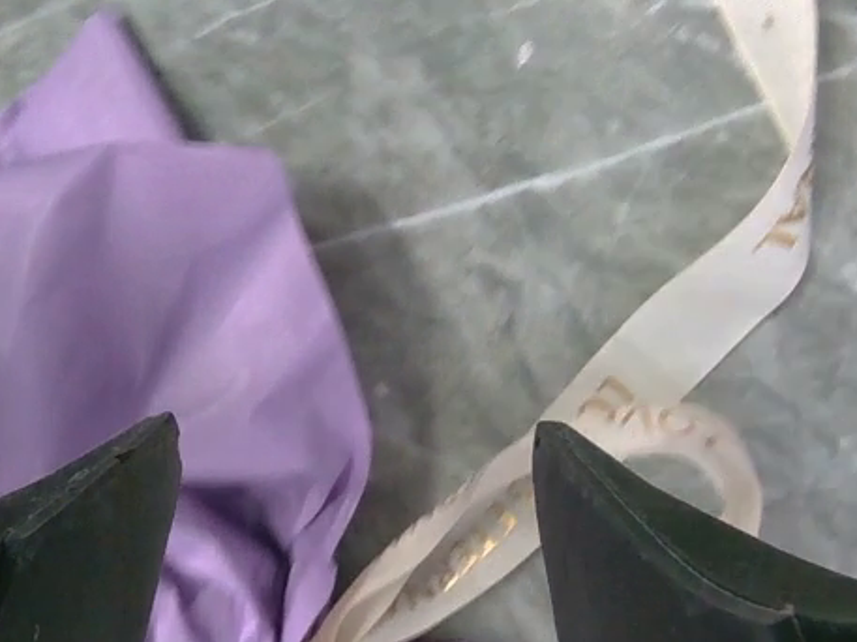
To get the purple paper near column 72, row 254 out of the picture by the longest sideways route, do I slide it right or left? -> Right.
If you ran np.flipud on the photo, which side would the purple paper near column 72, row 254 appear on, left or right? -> Left.
